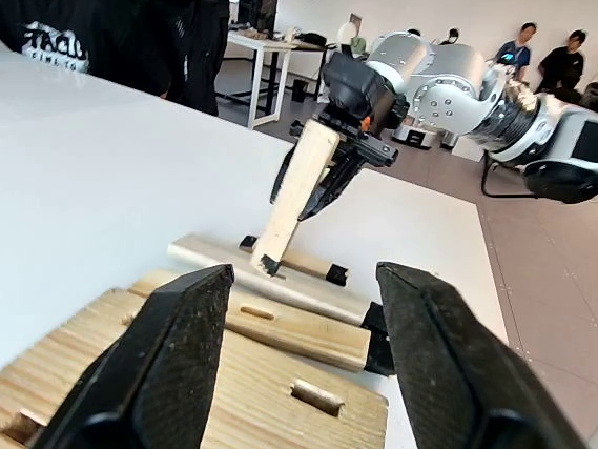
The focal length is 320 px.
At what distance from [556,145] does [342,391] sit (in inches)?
12.00

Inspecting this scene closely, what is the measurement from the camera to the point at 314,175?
0.26 m

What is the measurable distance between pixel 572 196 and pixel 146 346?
0.40 metres

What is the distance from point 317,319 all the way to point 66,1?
3.420 feet

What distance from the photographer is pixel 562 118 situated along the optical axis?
1.022 feet

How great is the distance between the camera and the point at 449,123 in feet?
1.02

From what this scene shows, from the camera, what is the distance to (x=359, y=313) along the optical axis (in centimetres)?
27.7

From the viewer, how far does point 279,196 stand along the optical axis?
0.28 metres

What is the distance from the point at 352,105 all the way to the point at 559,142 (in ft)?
0.70

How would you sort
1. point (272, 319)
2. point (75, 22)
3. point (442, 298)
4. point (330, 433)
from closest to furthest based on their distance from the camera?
point (442, 298)
point (330, 433)
point (272, 319)
point (75, 22)

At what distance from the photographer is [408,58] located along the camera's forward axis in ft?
0.97

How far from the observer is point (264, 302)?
27.4 cm

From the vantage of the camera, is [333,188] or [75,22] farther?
[75,22]

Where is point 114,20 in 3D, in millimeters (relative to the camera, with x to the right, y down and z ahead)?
(-488, -535, 880)

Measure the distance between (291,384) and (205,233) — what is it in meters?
0.22

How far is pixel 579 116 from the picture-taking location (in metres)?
0.30

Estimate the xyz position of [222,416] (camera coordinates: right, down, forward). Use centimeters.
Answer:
(-4.5, 11.3, 17.9)

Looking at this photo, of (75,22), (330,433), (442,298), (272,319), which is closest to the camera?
(442,298)

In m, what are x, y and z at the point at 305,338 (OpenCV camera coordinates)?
(0.005, 0.095, 0.257)

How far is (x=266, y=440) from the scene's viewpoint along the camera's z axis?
173mm

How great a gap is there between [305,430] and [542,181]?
32.3 cm

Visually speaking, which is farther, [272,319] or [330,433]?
[272,319]

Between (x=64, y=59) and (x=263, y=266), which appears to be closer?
(x=263, y=266)
